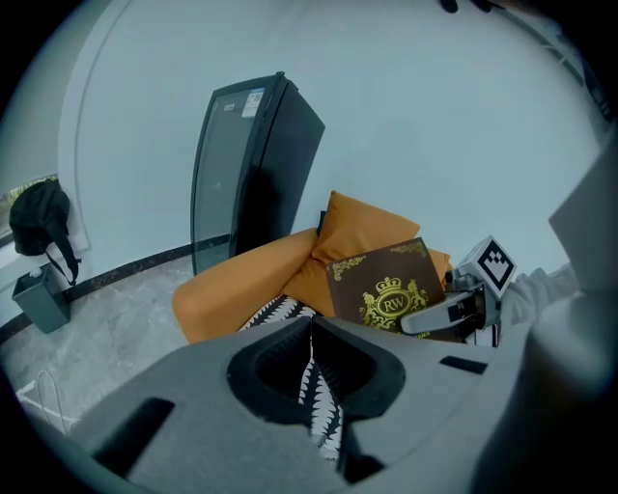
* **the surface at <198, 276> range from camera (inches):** 10.1
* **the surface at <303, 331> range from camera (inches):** 3.7
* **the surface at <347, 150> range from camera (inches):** 23.9
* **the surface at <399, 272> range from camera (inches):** 7.1
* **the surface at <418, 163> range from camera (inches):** 19.2
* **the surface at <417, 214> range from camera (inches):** 21.6
